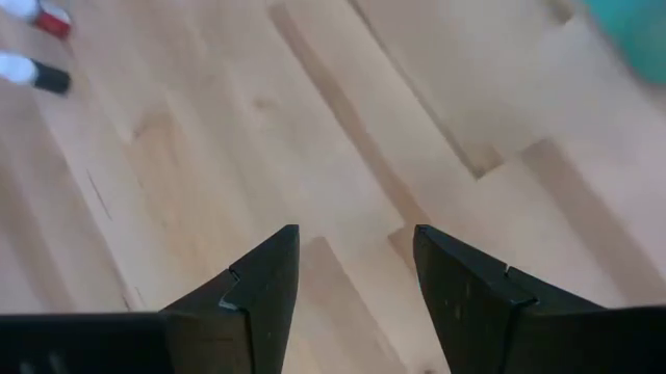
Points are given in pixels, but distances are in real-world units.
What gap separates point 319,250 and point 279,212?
0.03 meters

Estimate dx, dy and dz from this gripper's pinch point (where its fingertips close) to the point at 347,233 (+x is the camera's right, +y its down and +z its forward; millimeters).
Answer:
(-3, 8, 83)

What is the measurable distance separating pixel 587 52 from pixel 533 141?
51 mm

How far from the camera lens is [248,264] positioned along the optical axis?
76mm

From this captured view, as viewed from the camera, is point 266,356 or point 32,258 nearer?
point 266,356

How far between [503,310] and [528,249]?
12.6 cm

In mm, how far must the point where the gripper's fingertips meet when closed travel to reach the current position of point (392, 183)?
84

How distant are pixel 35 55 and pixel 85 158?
0.303ft

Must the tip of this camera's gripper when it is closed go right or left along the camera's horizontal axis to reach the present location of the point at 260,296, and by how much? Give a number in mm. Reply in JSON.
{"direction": "left", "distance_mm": 24}

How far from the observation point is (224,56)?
8.40 inches

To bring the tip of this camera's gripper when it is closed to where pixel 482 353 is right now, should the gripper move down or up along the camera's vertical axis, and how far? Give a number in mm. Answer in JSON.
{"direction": "down", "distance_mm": 17}

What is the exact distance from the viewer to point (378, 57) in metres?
0.19

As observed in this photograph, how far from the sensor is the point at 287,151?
0.661 feet

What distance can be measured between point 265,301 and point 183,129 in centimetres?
18.4

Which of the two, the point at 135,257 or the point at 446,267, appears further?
the point at 135,257

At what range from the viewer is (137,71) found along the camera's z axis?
0.749ft

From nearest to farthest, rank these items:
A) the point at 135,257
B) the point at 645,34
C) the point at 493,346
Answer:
the point at 493,346, the point at 645,34, the point at 135,257

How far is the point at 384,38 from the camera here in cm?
19.1

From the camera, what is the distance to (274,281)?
0.234 feet

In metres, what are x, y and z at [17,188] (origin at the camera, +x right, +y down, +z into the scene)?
(-0.235, 0.001, 0.249)

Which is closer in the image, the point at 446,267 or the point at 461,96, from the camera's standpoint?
the point at 446,267

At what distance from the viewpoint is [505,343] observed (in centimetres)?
6.4

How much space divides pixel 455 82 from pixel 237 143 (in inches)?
5.16

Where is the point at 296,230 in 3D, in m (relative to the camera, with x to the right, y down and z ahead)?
(-0.011, 0.013, 0.103)

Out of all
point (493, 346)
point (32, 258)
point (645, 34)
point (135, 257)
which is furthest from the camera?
point (32, 258)

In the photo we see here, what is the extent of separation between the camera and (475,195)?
0.18m

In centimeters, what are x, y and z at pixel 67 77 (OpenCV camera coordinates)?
(-19.0, -7.8, 23.9)
